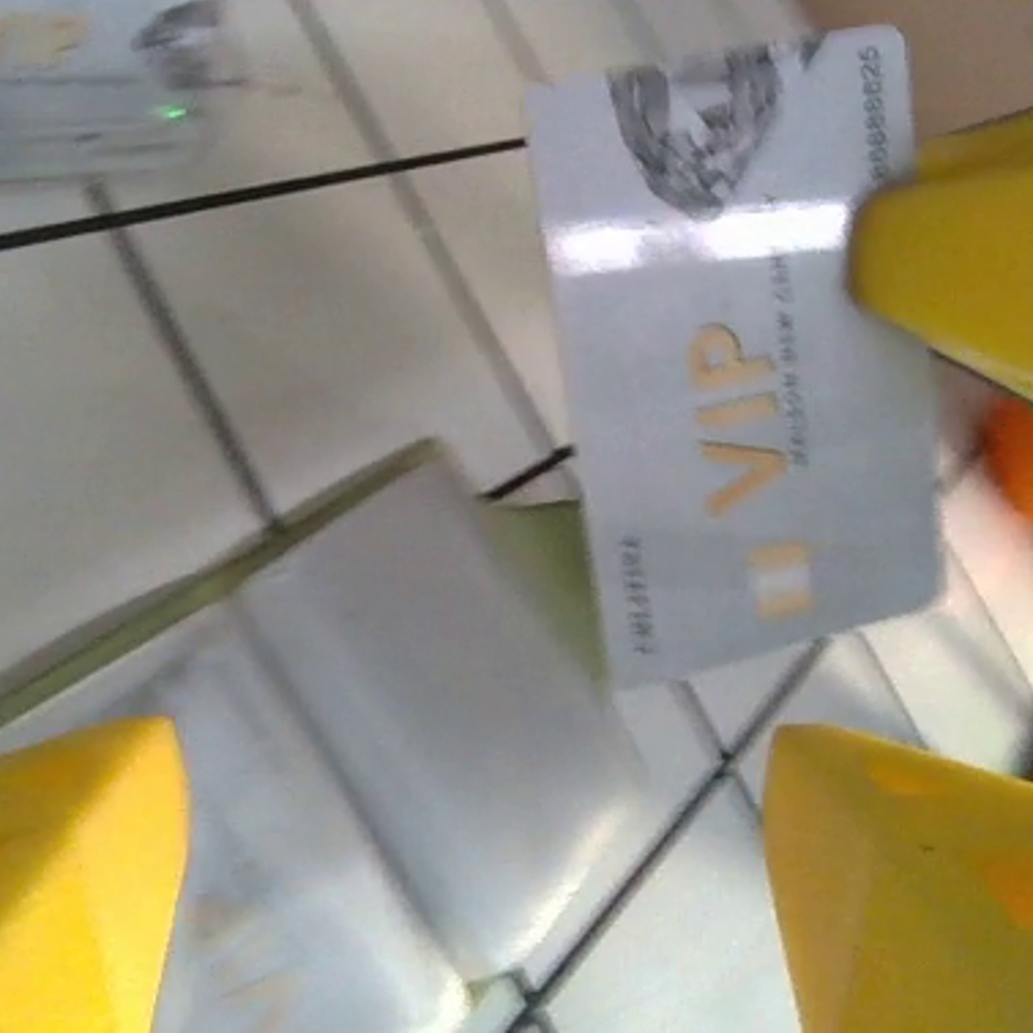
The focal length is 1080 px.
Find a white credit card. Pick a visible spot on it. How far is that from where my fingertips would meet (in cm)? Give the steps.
Where the fingertips would meet: at (470, 776), depth ≈ 9.4 cm
White credit card: at (747, 411), depth ≈ 15.2 cm
Forward = object depth - fingertip depth = 15.2 - 9.4 = 5.8 cm
Right of the fingertips ≈ 4.0 cm
Down from the fingertips ≈ -3.0 cm
Total distance = √(forward² + right² + down²) = √(5.8² + 4.0² + (-3.0)²) = 7.7 cm
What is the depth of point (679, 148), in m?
0.143
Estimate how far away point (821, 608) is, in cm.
16.0
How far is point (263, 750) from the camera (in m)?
0.210
